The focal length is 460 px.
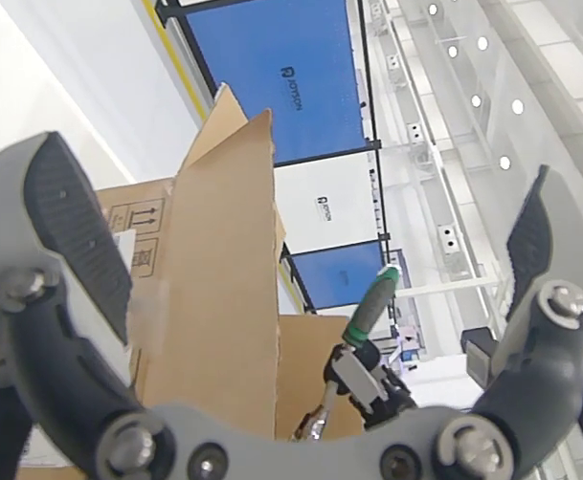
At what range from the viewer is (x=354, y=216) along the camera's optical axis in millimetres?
4133

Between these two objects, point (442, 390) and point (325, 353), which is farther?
point (442, 390)

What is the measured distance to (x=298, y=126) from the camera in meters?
3.19

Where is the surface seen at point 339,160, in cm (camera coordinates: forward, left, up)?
(349.2, -37.4, 61.4)

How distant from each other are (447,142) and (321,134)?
4.74 metres

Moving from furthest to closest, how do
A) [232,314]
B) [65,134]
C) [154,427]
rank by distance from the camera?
[65,134] > [232,314] > [154,427]

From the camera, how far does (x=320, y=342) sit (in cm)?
64.4

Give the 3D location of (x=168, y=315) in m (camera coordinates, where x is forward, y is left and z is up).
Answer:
(0.333, 0.085, -0.051)

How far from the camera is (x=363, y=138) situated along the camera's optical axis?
3.29 m

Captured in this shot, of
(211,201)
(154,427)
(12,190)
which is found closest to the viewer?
(154,427)

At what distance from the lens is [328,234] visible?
435.9 centimetres

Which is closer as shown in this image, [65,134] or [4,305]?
[4,305]

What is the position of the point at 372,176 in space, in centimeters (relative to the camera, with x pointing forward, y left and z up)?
(365.7, -65.9, 51.0)

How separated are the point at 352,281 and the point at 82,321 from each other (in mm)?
4924

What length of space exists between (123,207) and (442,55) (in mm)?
8075

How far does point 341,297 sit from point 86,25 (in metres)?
4.08

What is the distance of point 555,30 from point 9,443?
702.3 centimetres

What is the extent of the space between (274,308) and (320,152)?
323.8cm

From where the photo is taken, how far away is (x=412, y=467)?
2.66 inches

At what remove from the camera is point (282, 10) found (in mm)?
2405

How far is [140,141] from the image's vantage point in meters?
2.09

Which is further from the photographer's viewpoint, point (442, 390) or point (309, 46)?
point (442, 390)

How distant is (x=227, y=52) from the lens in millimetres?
2628
